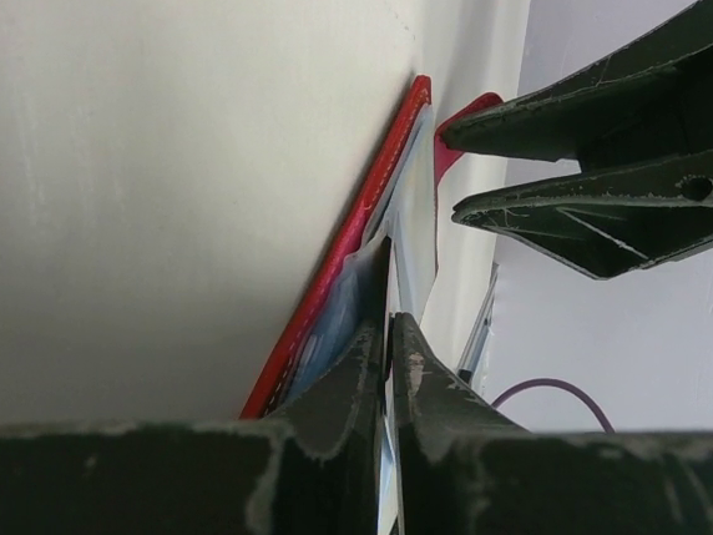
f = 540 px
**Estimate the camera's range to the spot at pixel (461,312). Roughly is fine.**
about 39cm

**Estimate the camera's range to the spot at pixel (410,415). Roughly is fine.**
about 8cm

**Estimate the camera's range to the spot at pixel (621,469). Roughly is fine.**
about 3cm

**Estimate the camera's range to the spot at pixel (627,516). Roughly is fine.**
about 3cm

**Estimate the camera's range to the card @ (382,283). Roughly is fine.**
about 15cm

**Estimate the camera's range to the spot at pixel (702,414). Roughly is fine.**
about 60cm

